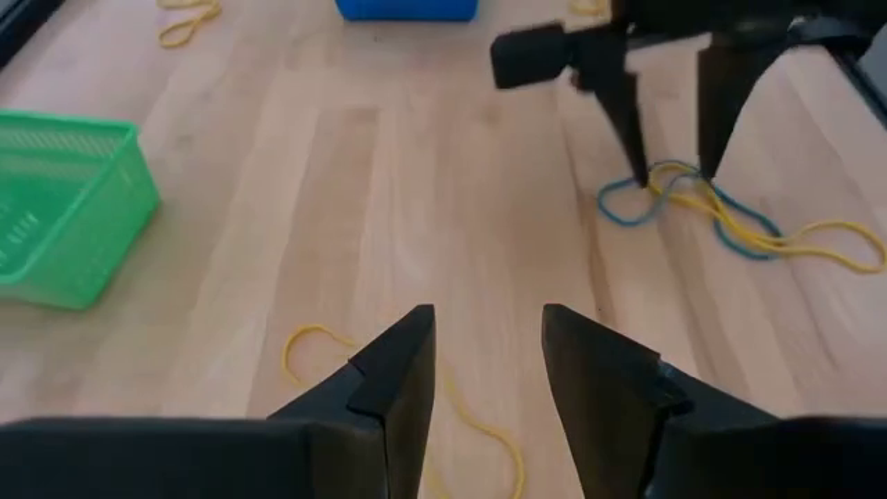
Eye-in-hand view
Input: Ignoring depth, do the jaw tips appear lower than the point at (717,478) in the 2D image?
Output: No.
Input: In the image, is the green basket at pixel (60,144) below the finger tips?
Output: No.
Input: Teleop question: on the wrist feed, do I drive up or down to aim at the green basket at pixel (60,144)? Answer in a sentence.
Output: As shown by the wrist cam, the gripper reaches the green basket in aim by moving up.
